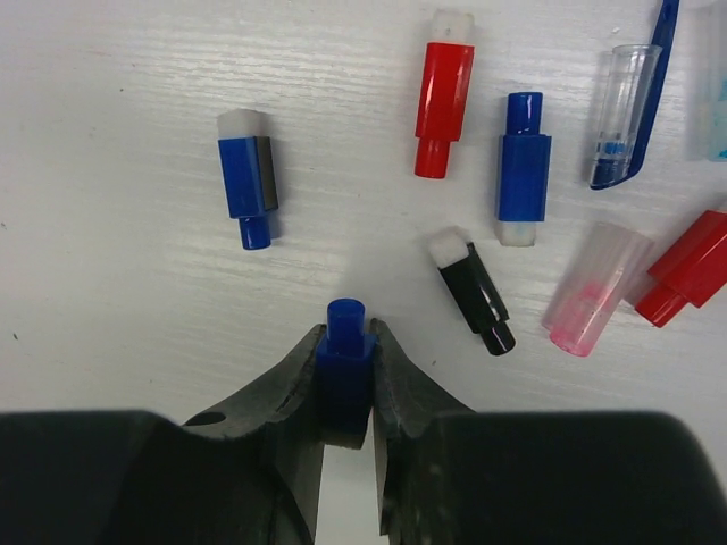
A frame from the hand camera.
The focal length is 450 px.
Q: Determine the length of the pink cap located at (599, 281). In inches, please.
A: approximately 1.5 inches
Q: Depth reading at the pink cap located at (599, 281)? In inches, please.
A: approximately 5.0 inches
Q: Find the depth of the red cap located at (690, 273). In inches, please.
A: approximately 4.7 inches
